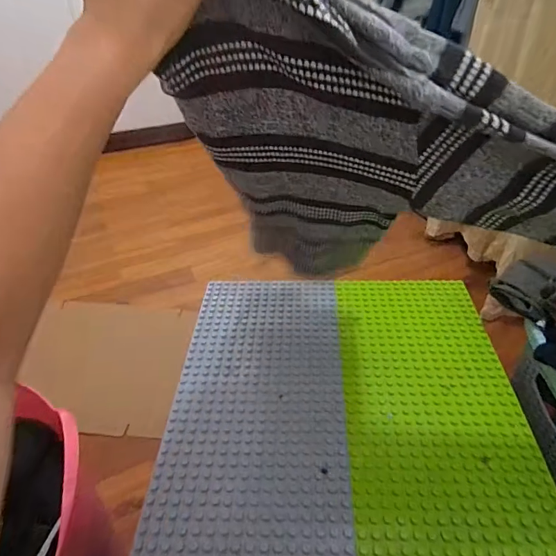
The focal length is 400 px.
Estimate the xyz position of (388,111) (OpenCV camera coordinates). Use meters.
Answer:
(0.093, -0.141, 0.338)

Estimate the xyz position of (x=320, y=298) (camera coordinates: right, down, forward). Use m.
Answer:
(0.083, 0.040, 0.768)

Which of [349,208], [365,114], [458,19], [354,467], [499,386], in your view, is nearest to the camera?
[365,114]

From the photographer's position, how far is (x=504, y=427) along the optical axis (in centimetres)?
54.6

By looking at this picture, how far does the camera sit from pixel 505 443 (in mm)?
528

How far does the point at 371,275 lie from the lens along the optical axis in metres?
1.394

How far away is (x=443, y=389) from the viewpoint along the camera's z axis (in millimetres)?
598

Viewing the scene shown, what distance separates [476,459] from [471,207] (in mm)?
338

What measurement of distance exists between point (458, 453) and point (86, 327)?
3.123 ft

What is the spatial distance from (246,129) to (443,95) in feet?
0.582

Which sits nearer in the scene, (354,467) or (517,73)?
(354,467)

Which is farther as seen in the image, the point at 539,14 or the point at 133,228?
the point at 133,228

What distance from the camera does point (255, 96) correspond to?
0.354 metres

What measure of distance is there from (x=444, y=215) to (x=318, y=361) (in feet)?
1.075

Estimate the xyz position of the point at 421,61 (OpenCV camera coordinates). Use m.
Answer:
(0.103, -0.155, 0.285)

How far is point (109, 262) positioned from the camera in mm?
1325

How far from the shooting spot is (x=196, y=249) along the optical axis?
146.7cm

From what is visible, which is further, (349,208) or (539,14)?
(539,14)

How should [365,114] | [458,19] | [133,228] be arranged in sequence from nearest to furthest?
1. [365,114]
2. [458,19]
3. [133,228]

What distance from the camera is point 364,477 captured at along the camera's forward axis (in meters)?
0.508

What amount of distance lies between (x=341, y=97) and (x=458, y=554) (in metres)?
0.495

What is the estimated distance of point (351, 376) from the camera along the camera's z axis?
623 mm

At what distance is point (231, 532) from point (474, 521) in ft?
0.939
